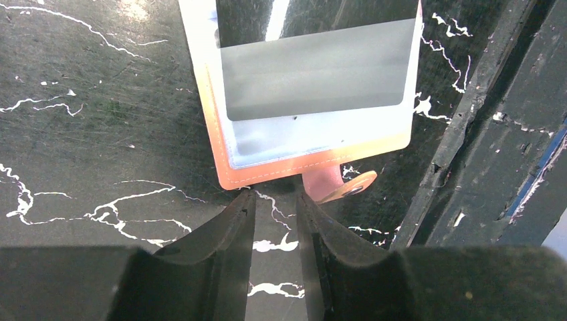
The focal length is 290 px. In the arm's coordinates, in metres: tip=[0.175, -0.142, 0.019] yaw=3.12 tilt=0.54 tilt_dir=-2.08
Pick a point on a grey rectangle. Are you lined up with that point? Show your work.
Grey rectangle: at (335, 70)
Going straight down, the gripper lands at: (271, 193)
Gap right in the image ≈ 0.029 m
Gap up in the image ≈ 0.062 m
Image right, in the arm's axes = (cos(yaw), sin(yaw)) = (cos(3.12), sin(3.12)) = (-1.000, 0.022)
Image up, in the arm's axes = (-sin(yaw), cos(yaw)) = (-0.022, -1.000)
Move = gap right * image right + gap up * image up = 0.029 * (-1.000, 0.022) + 0.062 * (-0.022, -1.000) = (-0.030, -0.061) m
Target = tip + move = (0.175, -0.142) + (-0.030, -0.061) = (0.145, -0.203) m
Length of the move = sqrt((-0.030)^2 + (-0.061)^2) = 0.068 m
Lined up (within 0.02 m)? 0.068 >= 0.02, so no
